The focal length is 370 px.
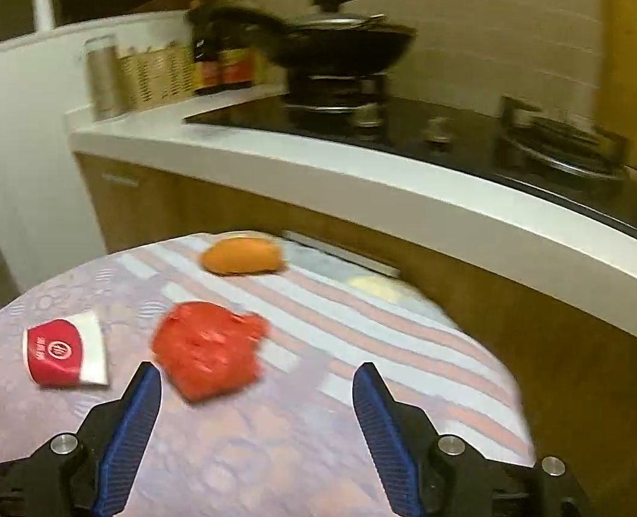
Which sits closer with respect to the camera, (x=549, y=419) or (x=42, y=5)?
(x=549, y=419)

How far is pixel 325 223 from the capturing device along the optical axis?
0.416 metres

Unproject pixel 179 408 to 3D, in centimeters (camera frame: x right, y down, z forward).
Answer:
(-10.4, 11.5, 25.5)

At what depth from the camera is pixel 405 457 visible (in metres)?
0.068

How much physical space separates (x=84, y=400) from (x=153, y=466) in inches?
3.70

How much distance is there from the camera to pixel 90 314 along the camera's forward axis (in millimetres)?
304

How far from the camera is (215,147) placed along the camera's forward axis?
444 mm

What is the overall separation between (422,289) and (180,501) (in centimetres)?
30.0

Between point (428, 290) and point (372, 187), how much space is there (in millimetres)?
121

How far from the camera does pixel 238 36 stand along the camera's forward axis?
0.887 m

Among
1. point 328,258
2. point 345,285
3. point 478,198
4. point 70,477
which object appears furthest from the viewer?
point 328,258

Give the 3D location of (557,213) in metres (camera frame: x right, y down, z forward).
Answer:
(0.230, -0.046, 0.303)

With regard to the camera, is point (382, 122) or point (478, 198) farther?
point (382, 122)

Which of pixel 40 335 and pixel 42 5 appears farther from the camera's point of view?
pixel 42 5

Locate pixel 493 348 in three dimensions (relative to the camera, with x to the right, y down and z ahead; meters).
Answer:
(0.190, 0.091, 0.359)

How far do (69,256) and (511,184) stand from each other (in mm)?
927

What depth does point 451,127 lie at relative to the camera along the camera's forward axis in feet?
1.729

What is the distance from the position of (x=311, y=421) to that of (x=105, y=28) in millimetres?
917

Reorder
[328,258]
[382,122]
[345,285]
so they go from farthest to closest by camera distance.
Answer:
[382,122]
[328,258]
[345,285]

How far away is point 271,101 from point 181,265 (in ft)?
1.409

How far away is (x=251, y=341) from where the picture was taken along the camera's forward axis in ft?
0.923

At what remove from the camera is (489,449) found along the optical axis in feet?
0.731

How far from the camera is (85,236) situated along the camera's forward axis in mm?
807
